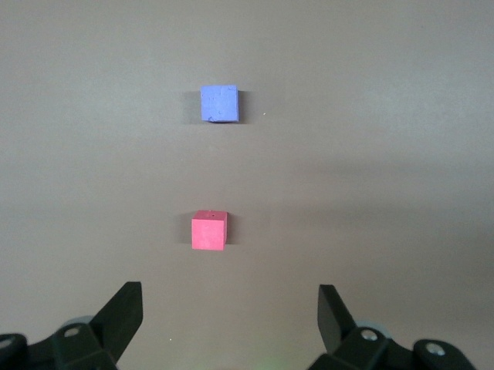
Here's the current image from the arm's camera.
how wide would u say the pinkish-red cube near [209, 230] is
Tell me briefly. Roughly 6.6 cm.
need distance the pinkish-red cube near [209, 230] to the purple-blue cube near [220, 104]
Tell me briefly. Roughly 22.6 cm.
